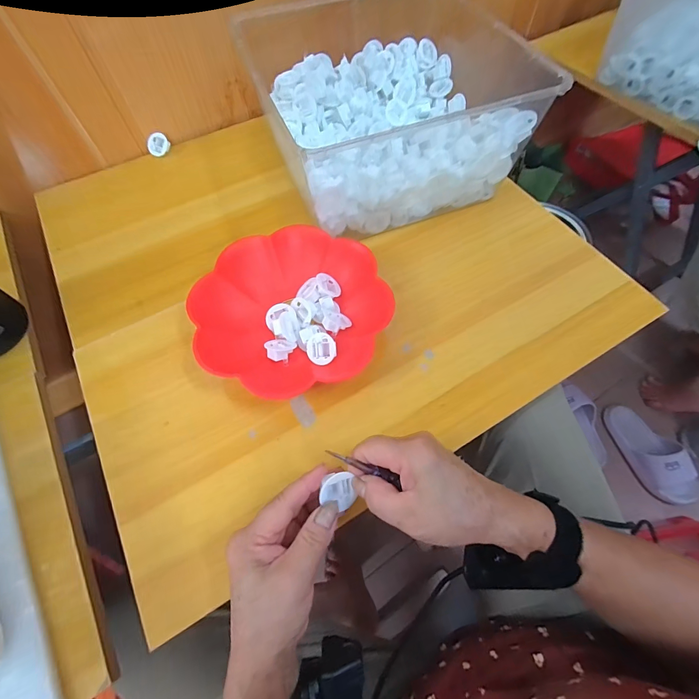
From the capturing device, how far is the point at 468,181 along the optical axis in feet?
1.441

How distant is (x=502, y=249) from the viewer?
0.451 metres

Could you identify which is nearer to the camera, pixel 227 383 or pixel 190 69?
pixel 227 383

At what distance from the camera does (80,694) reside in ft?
0.858

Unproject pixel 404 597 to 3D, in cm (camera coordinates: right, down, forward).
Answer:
(9.6, 43.4, 62.3)

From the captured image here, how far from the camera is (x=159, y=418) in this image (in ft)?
1.143

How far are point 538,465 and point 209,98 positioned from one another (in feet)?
2.178

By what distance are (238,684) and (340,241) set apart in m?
0.377

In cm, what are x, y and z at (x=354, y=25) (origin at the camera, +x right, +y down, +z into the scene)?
(0.8, -51.2, 56.0)

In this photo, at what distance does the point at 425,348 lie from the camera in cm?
38.0

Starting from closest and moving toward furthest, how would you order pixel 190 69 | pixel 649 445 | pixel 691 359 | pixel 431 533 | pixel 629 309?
pixel 431 533, pixel 629 309, pixel 190 69, pixel 649 445, pixel 691 359

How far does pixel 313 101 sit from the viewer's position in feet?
1.520

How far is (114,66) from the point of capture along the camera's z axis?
459 mm

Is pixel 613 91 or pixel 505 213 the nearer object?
pixel 505 213

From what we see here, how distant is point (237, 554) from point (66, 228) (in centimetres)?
47.1

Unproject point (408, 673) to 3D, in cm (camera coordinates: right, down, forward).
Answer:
(5.6, 30.8, 33.8)

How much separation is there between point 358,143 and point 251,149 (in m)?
0.172

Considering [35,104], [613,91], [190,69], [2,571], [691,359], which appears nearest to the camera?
[2,571]

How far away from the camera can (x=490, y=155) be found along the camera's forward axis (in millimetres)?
413

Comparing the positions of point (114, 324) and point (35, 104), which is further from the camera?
point (35, 104)

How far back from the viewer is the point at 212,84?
0.528m

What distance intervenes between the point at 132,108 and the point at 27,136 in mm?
137

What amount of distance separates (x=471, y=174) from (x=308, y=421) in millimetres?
349
